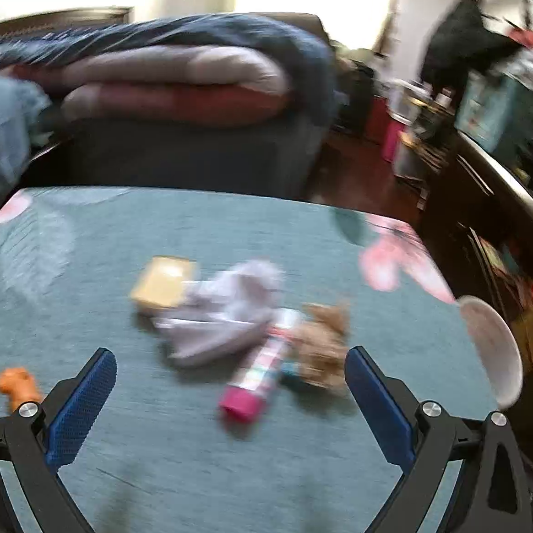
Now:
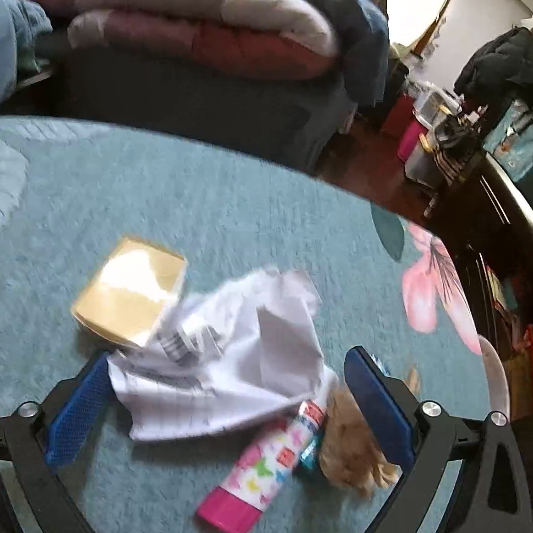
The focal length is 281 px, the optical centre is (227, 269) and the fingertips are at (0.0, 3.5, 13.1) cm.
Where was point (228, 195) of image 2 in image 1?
[221, 222]
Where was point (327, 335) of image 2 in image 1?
[298, 298]
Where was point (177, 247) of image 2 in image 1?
[191, 259]
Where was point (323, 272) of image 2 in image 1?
[294, 260]
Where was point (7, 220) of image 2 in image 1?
[68, 259]
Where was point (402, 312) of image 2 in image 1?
[364, 278]
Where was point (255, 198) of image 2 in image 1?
[240, 221]
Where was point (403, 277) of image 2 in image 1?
[364, 255]
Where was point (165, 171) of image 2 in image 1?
[174, 213]
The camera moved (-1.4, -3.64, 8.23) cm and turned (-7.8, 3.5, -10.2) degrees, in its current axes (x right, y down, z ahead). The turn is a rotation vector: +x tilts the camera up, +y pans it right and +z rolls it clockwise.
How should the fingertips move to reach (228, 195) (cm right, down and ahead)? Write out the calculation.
Match in image 1: (221, 222)
Lens distortion: too large to triangulate
Depth ≈ 19.8 cm
Right of the camera = (x − centre x) × depth ÷ focal length = (228 − 227) × 19.8 ÷ 281 = 0.1 cm
Down from the camera = (y − centre y) × depth ÷ focal length = (195 − 269) × 19.8 ÷ 281 = -5.2 cm
Offset = (right, down, depth) − fingertips = (0.1, -5.2, 19.8) − (0.0, 3.5, 13.1) = (0.1, -8.7, 6.7) cm
Between the fingers? no
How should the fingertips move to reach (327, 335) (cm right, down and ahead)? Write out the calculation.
Match in image 1: (298, 298)
Lens distortion: small
With the camera's turn undone = (298, 298) rotated by (7.8, -3.5, 10.2) degrees = (277, 270)
Disparity in y = 270 − 335 = -65 px
Pixels from centre = 270 − 269 = 1 px
Depth = (focal length × move down − pixels from centre × move ahead) ÷ disparity = (281 × (-3.64) − 1 × 8.23) ÷ (-65) = (-1022.84 − 8.23) ÷ (-65) = -1031.07 ÷ (-65) = 15.9 cm
Right of the camera ≈ 6.0 cm
Down from the camera ≈ 4.0 cm
Offset = (right, down, depth) − fingertips = (6.0, 4.0, 15.9) − (0.0, 3.5, 13.1) = (6.0, 0.5, 2.8) cm
Between the fingers? no
